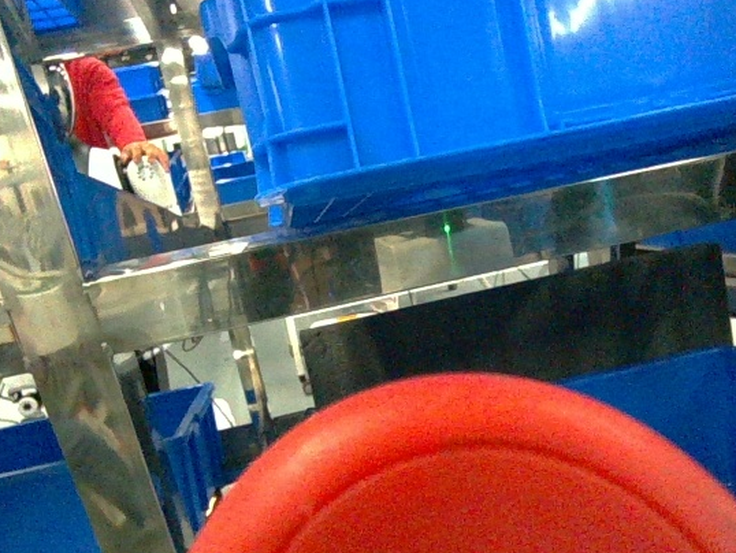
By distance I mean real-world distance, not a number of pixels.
Q1. Estimate the distance that separates point (442, 179) and point (432, 481). Roughly is fine.
A1. Around 21 cm

Q2. For this image, determine the depth of point (672, 518). Roughly is fine.
A2. Around 9 cm

Q3. does point (127, 18) sit closer to the lens than point (442, 179) does
A3. No

Q4. does point (609, 41) sit further than 50 cm away from the lens
A4. No

